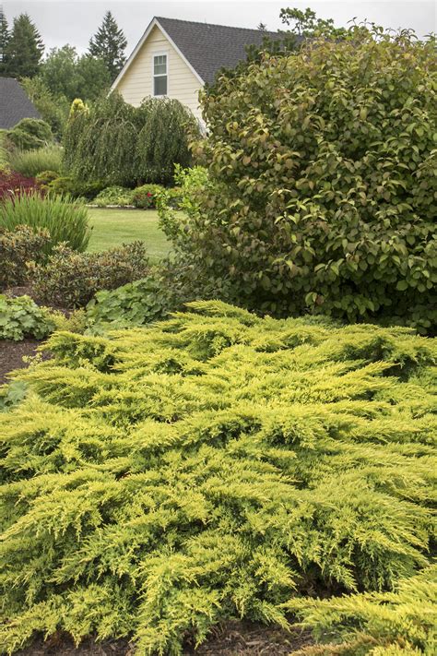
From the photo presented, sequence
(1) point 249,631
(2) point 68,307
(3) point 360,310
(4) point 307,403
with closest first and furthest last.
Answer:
(1) point 249,631
(4) point 307,403
(3) point 360,310
(2) point 68,307

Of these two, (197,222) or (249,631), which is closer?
(249,631)

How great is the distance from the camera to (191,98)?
24.5 metres

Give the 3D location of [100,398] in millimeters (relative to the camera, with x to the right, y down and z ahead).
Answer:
(-574, 342, 3416)

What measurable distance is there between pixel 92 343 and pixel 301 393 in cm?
140

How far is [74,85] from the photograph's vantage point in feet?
240

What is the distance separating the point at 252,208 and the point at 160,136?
16.7 m

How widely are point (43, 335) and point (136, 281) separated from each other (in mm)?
992

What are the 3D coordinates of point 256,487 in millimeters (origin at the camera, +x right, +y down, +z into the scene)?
(146, 610, 2672)

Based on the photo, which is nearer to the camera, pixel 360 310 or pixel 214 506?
pixel 214 506

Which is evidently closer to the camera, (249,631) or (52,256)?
(249,631)

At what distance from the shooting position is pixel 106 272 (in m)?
6.68

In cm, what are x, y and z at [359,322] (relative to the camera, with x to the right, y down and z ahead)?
(110, -4, 549)

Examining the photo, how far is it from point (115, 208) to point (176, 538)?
16.9m

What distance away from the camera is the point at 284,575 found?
2.37 m

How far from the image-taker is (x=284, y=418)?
9.93 feet

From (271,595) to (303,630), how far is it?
153 mm

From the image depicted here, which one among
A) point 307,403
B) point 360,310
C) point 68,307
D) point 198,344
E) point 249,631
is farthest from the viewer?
point 68,307

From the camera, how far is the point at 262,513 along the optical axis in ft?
8.43

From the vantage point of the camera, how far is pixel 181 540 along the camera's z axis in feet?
8.43

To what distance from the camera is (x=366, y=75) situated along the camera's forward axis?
509 centimetres

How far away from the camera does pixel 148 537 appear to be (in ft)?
8.38

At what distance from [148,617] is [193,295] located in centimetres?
370
